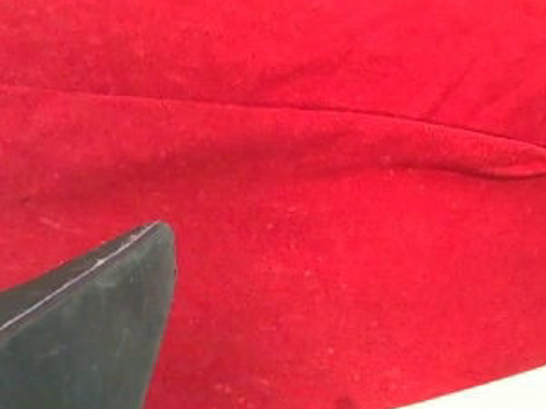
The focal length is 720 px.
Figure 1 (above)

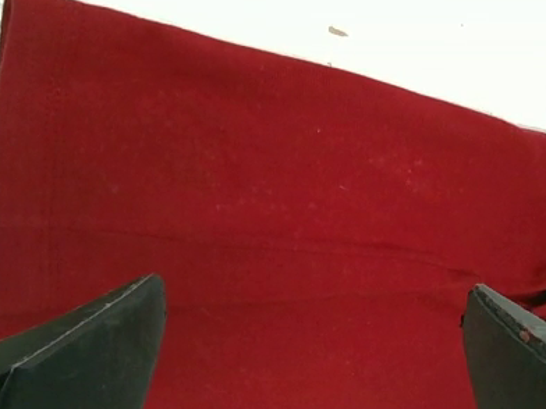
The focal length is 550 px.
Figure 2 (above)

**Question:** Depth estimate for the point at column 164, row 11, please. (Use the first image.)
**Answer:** about 27 cm

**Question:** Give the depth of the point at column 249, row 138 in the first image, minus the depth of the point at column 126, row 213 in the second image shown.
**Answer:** 4 cm

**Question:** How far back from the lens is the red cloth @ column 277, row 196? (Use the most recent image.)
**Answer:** about 28 cm

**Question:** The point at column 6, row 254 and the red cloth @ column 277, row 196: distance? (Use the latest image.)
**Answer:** about 12 cm

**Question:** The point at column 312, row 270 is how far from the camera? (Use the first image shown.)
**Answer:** about 30 cm

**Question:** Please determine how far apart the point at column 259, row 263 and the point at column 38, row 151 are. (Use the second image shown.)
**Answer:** about 12 cm

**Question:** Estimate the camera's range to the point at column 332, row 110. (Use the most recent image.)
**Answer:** about 29 cm

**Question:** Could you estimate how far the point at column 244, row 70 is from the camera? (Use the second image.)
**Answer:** about 26 cm

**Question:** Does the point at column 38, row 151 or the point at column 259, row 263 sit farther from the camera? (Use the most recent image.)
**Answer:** the point at column 259, row 263

